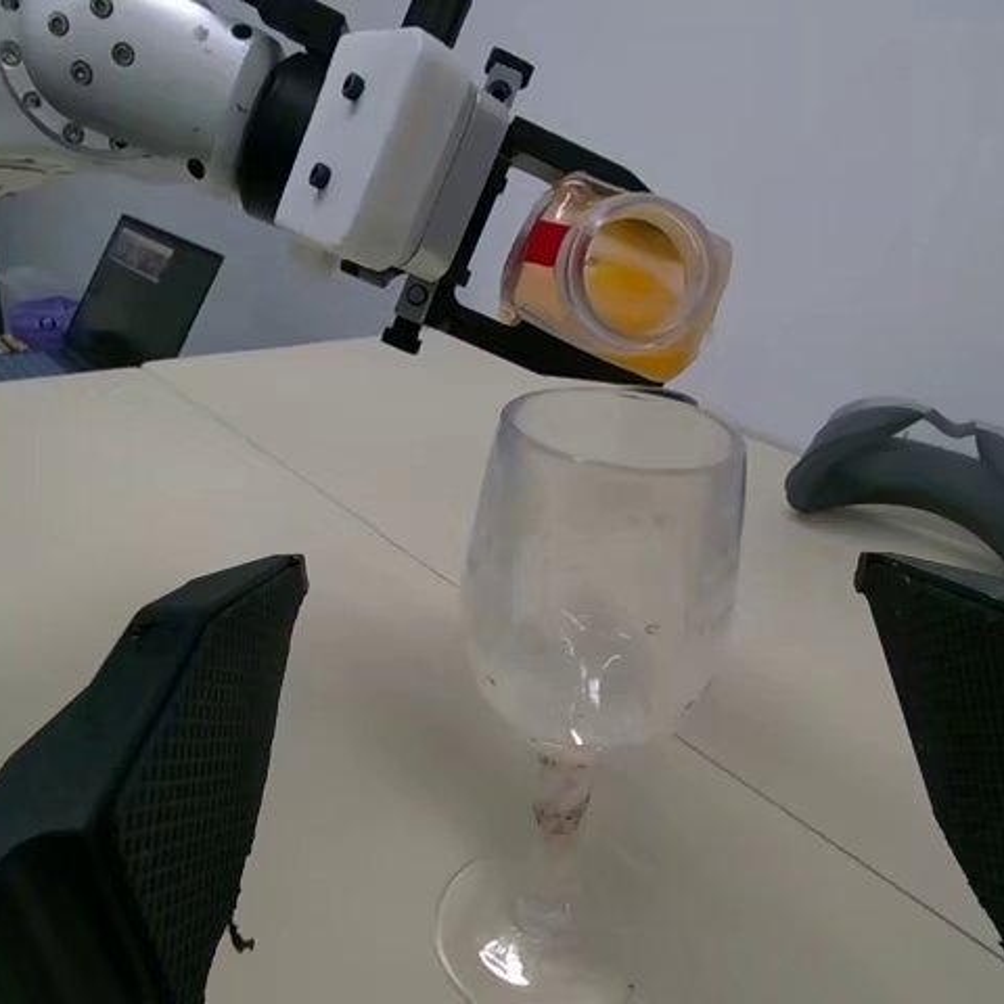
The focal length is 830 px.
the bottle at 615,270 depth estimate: 18.4 centimeters
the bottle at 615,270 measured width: 4.8 centimeters
